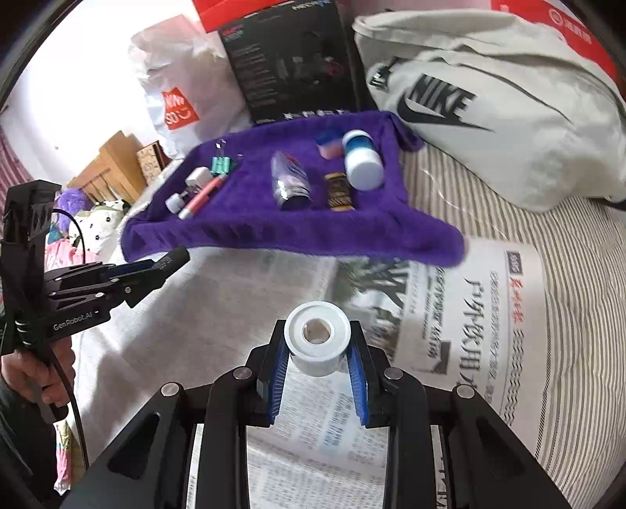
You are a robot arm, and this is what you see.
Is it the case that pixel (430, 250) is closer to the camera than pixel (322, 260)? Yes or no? Yes.
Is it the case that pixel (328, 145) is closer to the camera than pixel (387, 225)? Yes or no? No.
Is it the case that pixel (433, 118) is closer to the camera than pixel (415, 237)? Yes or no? No.
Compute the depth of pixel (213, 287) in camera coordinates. 8.1 inches.
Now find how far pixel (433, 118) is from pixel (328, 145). 5.0 inches.
